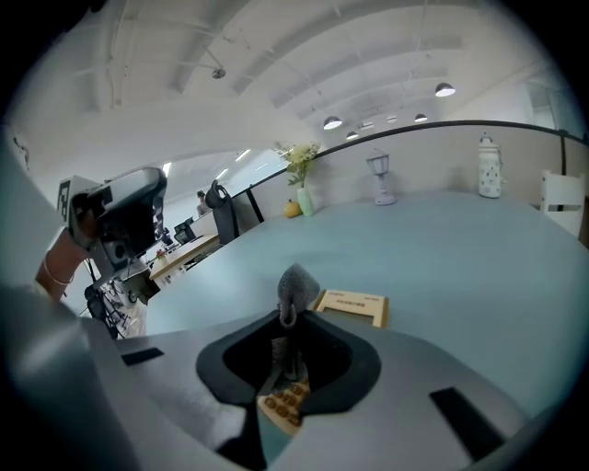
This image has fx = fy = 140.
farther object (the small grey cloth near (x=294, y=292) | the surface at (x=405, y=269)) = The surface at (x=405, y=269)
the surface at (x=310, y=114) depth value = 156.1 inches
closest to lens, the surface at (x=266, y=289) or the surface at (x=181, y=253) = The surface at (x=266, y=289)
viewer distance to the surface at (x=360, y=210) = 18.2 inches
